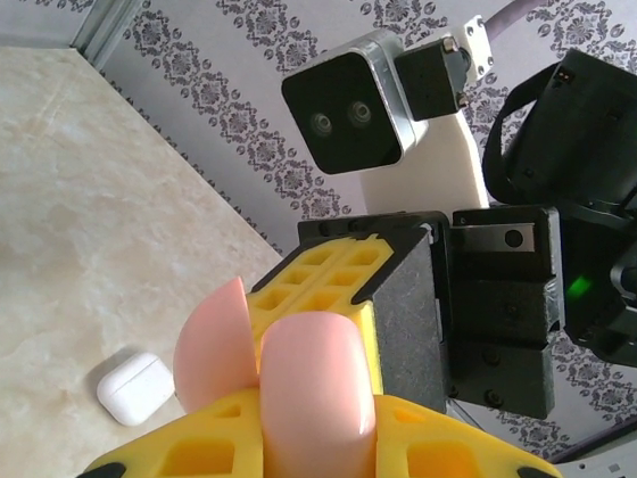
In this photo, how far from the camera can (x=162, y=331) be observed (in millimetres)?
408

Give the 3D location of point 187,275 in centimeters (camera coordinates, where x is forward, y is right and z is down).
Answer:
(48.3, -14.2, 4.0)

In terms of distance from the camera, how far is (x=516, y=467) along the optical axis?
6.2 centimetres

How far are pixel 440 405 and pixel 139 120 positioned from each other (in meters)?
0.60

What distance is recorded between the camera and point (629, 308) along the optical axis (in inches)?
8.18

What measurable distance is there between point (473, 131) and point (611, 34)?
0.609 ft

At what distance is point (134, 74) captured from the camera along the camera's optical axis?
69.0cm

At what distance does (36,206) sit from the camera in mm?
398

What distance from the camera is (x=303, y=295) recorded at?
131mm

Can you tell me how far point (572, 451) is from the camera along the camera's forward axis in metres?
0.74

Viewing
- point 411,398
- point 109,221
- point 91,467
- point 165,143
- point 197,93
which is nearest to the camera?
point 91,467

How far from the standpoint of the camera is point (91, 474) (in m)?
0.06

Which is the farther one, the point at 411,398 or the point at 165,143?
the point at 165,143

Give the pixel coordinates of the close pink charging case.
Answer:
(314, 400)

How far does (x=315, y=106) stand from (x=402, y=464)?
12.7 centimetres

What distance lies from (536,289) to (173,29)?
0.67m

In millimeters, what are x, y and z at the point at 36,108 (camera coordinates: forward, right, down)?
(485, -306, -141)

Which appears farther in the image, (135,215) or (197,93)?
(197,93)
